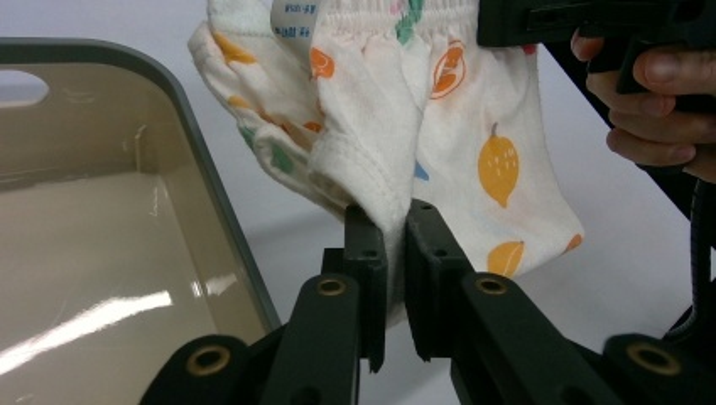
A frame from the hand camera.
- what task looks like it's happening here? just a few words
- handling a piece of clothing
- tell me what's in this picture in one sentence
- black gripper jaws are holding a white fabric garment with a colourful fruit print next to a beige bin with a grey rim, and a hand on a black device is at the right.
- Which one is more distant from the lens: the point at (424,287) or the point at (100,343)? Use a full sentence.
- For the point at (424,287) versus the point at (100,343), the deeper object is the point at (100,343).
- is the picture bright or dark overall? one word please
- bright
- Now find how far the cloth at (456,127) is from the point at (558,291). Answer in centimeters. A rough figure will do. Use a full sentence.
- distance from the point at (558,291) to the cloth at (456,127) is roughly 28cm
- Does the point at (119,105) lie beyond 43cm of the camera? Write 1 for yes and 0 for no.
- 0
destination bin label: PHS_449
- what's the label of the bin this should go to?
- it should go to the bin labelled PHS_449.
- How far into the scene is the cloth at (456,127), counting from the camera? Answer in centimeters. A rough figure will do. Use a full sentence.
- The cloth at (456,127) is at a depth of 16cm.
